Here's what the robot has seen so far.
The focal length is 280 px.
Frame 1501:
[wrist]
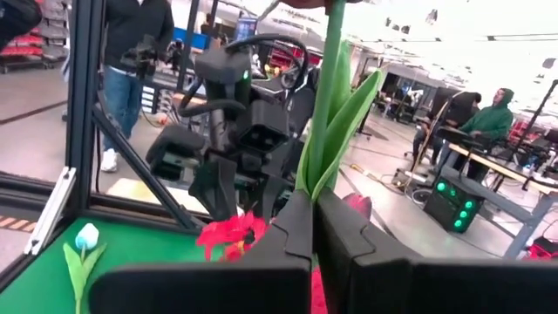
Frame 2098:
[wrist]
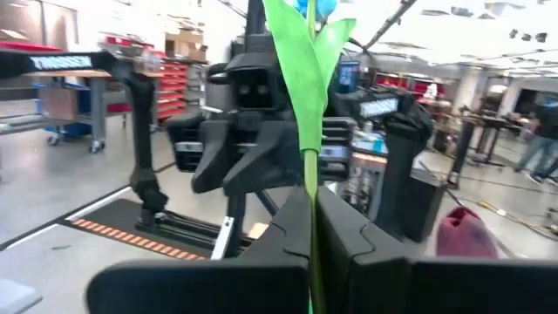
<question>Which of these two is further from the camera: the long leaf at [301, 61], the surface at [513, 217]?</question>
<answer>the surface at [513, 217]</answer>
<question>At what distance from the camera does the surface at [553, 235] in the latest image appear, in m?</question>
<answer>2.92 metres</answer>
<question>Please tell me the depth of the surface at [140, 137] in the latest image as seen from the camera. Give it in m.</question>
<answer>0.71 metres</answer>
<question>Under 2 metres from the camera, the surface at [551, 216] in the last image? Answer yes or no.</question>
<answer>no</answer>
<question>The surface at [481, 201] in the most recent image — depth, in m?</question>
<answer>3.58 metres</answer>
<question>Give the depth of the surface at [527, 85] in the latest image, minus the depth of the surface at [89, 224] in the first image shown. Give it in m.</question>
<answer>3.95 metres</answer>
